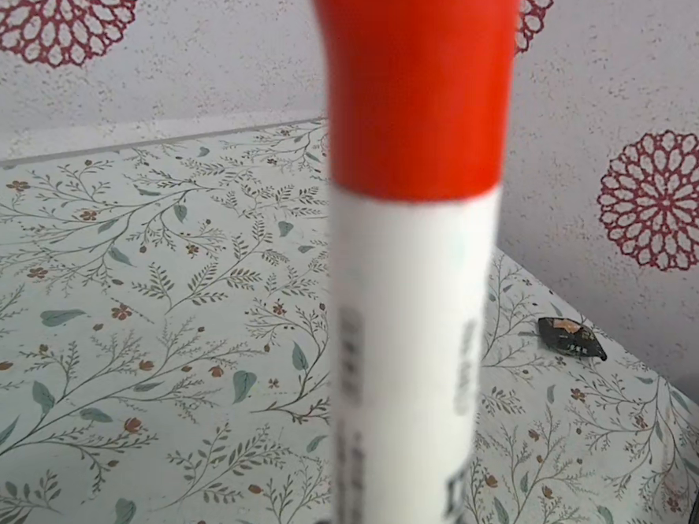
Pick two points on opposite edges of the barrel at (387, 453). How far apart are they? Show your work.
Actual span ≈ 1.5 cm
Endpoints: (333, 453), (472, 454)
Apparent span = √((472 - 333)² + (454 - 453)²) = 139 px
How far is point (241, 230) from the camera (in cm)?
61.0
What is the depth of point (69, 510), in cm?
34.1
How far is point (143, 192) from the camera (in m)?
0.599
